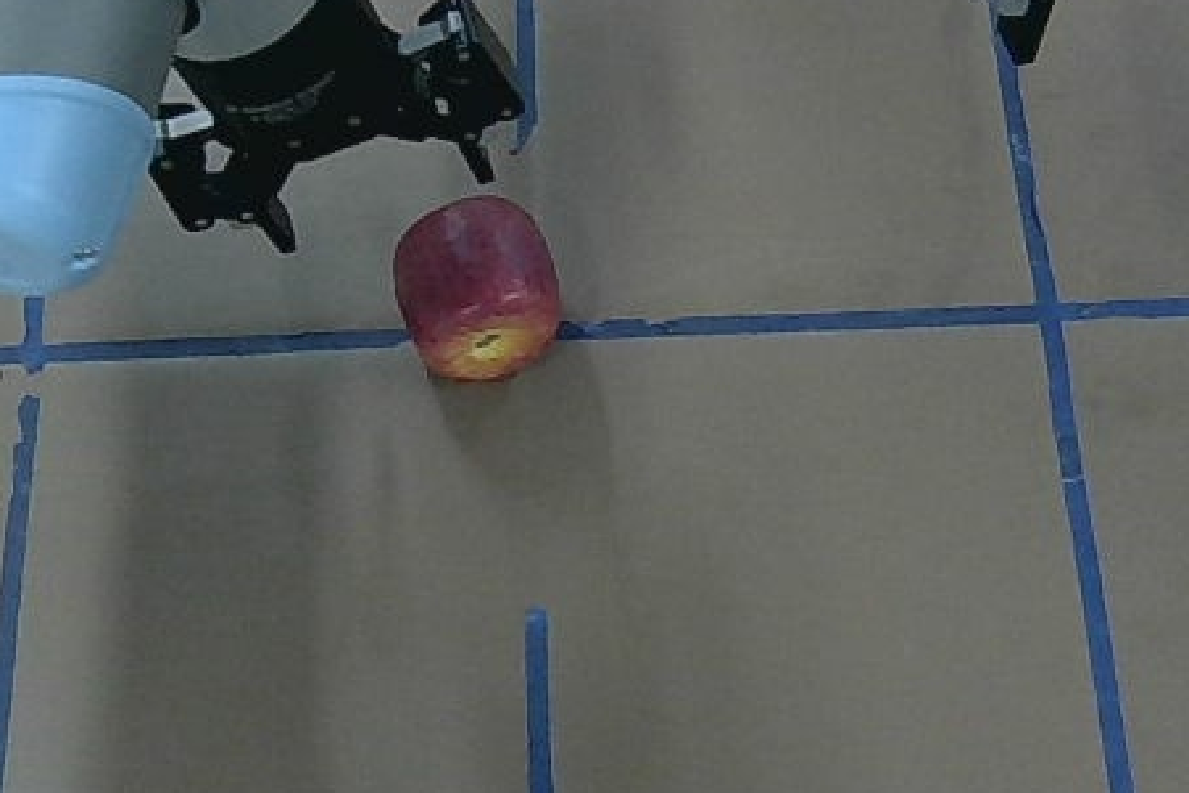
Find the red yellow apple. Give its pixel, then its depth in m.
(475, 277), 0.827 m
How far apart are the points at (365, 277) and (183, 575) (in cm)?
17.1
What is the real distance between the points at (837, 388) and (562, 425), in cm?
13.1
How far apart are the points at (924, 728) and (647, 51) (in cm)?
36.9
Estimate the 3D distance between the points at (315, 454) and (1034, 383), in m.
0.341
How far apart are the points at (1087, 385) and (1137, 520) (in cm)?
6.8
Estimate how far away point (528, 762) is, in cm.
79.9
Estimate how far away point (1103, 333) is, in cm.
86.7
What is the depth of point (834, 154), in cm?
91.1
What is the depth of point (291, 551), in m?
0.845
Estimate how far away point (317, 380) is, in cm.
87.8
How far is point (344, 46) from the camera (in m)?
0.660
